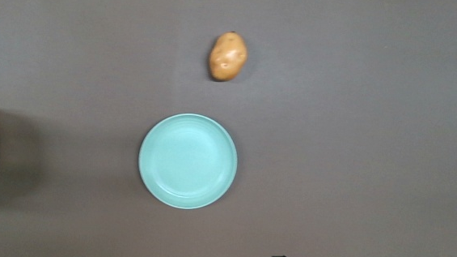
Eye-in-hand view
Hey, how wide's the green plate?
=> 20 centimeters
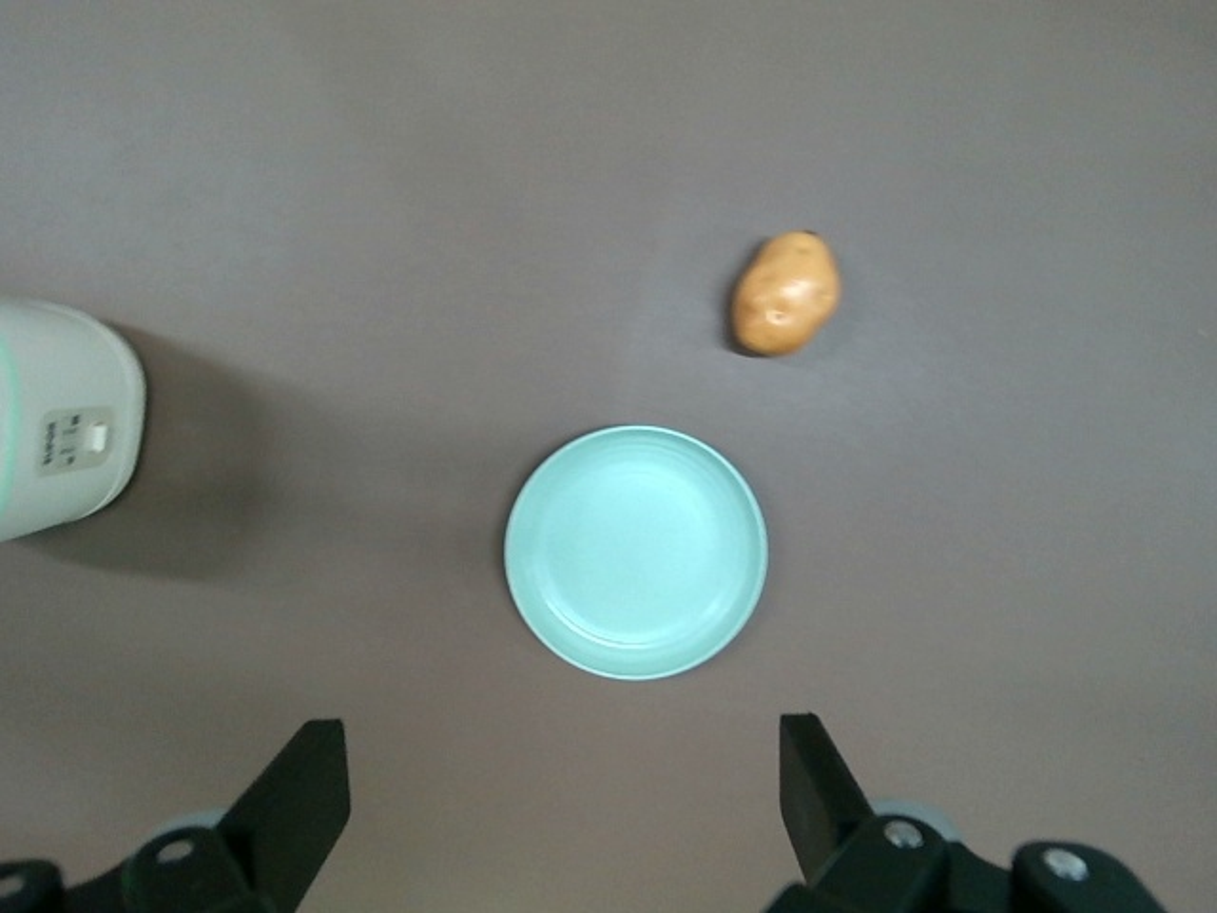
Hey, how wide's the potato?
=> 7 centimeters
